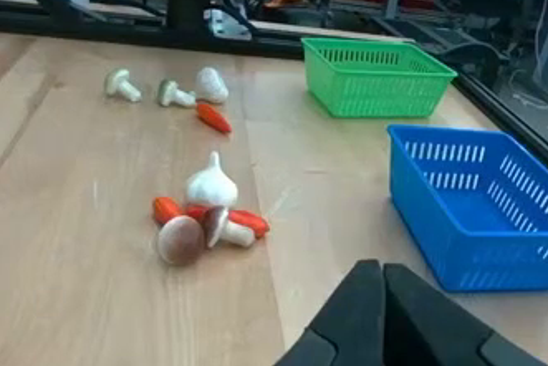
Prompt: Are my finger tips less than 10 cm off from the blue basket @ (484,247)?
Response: no

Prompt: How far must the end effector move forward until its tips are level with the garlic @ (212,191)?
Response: 25.7 cm

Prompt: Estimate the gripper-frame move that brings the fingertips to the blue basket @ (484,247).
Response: right: 8.3 cm; down: 8.8 cm; forward: 19.4 cm

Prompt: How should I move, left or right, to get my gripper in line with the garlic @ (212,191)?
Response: left

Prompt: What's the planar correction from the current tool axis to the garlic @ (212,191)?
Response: left: 9.2 cm; down: 7.6 cm

